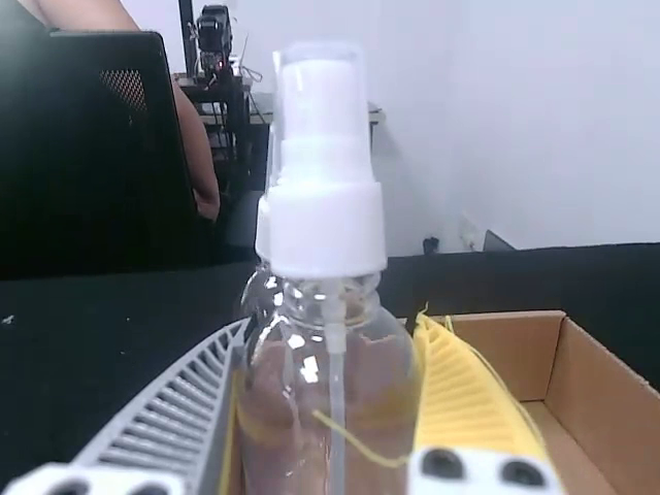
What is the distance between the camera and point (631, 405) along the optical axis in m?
0.178

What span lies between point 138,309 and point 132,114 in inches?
11.75

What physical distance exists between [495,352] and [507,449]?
0.147m

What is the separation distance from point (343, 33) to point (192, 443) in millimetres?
1554

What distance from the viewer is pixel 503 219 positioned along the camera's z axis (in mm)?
1212

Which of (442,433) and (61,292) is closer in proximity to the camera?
(442,433)

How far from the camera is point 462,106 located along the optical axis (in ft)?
4.511

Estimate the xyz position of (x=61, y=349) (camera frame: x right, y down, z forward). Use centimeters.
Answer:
(-16.0, 6.7, 29.4)

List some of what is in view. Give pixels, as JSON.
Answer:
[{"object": "clear bottle", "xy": [309, 351]}]

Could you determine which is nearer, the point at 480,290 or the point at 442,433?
the point at 442,433

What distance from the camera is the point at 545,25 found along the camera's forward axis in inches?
38.51

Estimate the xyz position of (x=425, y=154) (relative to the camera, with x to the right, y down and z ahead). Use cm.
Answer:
(34.7, -28.4, 152.5)

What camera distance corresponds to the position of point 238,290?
36.2 cm

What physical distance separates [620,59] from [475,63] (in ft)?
1.687

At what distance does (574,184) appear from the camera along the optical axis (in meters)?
0.941

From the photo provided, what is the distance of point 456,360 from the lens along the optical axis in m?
0.104

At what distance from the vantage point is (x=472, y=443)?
8.4 centimetres

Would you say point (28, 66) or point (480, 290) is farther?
point (28, 66)
